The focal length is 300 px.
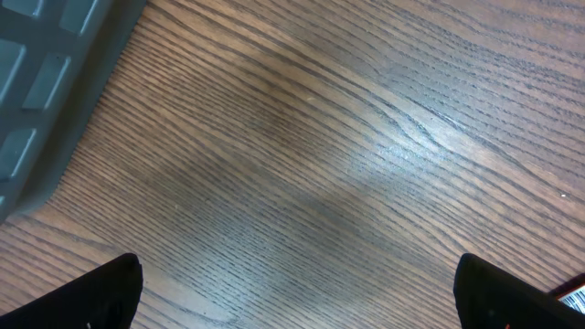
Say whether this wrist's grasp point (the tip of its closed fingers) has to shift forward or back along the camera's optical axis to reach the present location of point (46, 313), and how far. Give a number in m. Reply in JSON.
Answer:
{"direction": "back", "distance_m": 0.033}

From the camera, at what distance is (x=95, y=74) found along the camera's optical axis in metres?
0.164

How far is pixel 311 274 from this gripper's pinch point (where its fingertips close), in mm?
88

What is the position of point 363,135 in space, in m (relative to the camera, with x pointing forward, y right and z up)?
(0.165, 0.038, 0.016)

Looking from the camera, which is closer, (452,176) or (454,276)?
(454,276)

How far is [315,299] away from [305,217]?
0.166 feet

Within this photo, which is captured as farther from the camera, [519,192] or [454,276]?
[519,192]

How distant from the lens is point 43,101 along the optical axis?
138 mm

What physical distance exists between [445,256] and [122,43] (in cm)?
22.1

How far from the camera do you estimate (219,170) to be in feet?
0.574

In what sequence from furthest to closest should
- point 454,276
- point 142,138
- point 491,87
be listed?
point 142,138 > point 491,87 > point 454,276

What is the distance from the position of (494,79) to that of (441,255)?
10.0cm

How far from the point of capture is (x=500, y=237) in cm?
16.4

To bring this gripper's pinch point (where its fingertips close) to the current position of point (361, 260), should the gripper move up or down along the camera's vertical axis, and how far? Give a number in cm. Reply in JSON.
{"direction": "down", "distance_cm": 2.2}

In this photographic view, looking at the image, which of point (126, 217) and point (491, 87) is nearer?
point (491, 87)

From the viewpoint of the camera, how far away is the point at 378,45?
0.159 m

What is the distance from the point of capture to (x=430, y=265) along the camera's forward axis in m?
0.169

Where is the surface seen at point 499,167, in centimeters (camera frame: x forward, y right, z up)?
(16.0, 11.2, -0.1)

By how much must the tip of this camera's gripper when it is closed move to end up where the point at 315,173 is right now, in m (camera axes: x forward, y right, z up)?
(0.075, 0.013, 0.029)

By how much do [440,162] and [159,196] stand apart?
0.541 feet

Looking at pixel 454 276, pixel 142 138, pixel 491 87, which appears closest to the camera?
pixel 454 276

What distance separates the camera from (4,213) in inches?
6.20

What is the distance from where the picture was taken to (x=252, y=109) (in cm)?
16.9

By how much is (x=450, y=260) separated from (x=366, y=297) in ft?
0.172

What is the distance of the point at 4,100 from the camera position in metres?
0.120

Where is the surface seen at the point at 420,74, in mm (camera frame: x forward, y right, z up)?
(159, 68, 49)

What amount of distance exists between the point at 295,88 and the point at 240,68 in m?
0.033
